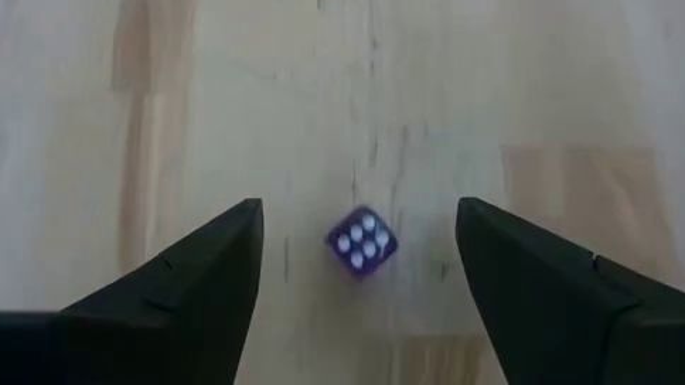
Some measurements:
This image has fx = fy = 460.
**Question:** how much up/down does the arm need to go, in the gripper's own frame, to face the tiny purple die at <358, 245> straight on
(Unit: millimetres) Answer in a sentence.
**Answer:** In the end effector frame, the vertical misalignment between the approach axis and the tiny purple die at <358, 245> is 9 mm down.

